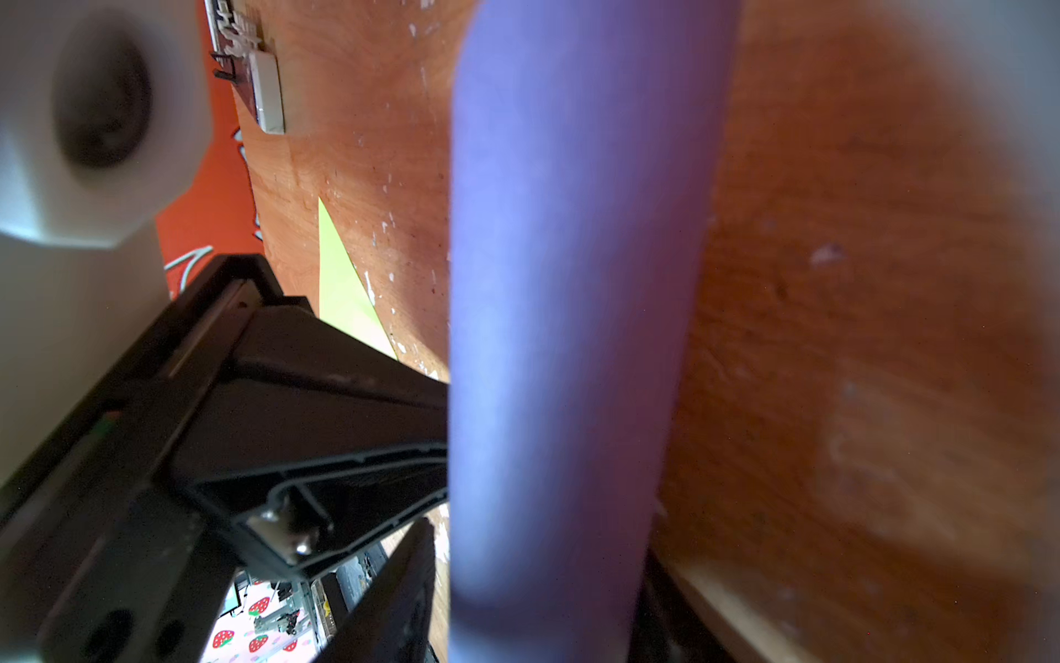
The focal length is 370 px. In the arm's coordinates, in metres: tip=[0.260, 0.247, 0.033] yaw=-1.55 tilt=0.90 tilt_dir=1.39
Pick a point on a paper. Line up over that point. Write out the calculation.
Paper: at (348, 311)
Going straight down, the gripper lands at: (575, 498)
Offset right in the picture ≈ -0.213 m
Offset up in the picture ≈ 0.005 m
Picture right, in the arm's axes = (cos(yaw), sin(yaw)) = (cos(-1.55), sin(-1.55)) = (0.021, -1.000)
Picture up, in the arm's axes = (-sin(yaw), cos(yaw)) = (1.000, 0.021)
Move = offset right × picture right + offset up × picture up = -0.213 × (0.021, -1.000) + 0.005 × (1.000, 0.021) = (0.001, 0.213) m
Target = tip + move = (0.260, 0.247) + (0.001, 0.213) = (0.261, 0.460) m
Length of the move = √(0.001² + 0.213²) = 0.213 m
Already lined up (within 0.02 m)? 0.213 ≥ 0.02, so no
